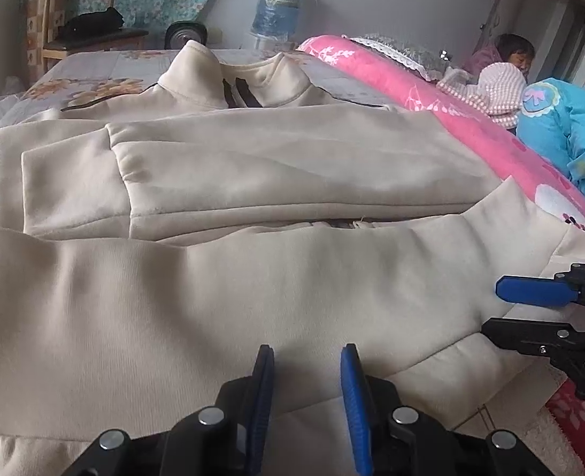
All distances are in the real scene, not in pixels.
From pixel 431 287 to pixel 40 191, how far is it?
0.24 m

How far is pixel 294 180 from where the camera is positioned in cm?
19.3

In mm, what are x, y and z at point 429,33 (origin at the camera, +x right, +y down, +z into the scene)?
(1022, -1627, 2040)

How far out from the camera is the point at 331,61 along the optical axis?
0.74 metres

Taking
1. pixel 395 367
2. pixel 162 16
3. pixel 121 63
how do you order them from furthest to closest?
pixel 162 16 → pixel 121 63 → pixel 395 367

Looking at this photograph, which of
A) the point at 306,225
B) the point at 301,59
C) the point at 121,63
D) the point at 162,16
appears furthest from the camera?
the point at 162,16

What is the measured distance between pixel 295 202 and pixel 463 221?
0.14 meters

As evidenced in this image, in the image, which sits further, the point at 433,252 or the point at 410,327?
the point at 433,252

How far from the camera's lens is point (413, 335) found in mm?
142

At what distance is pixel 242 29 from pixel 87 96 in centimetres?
182.0

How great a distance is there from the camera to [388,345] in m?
0.14

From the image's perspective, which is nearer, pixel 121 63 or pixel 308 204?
pixel 308 204

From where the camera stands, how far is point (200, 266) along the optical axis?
0.469 ft

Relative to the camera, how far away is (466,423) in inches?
5.02

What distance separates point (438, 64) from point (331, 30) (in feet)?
4.87

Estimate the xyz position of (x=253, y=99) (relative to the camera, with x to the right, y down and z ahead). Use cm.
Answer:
(-4.4, -15.4, 34.3)

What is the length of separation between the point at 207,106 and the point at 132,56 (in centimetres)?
37.4

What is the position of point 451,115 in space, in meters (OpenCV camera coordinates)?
(0.261, -0.212, 0.481)

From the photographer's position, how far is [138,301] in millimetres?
121

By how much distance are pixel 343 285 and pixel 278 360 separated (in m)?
0.05

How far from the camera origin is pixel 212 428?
6.8 cm

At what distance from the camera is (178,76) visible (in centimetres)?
29.7

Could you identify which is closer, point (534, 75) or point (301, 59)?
point (301, 59)
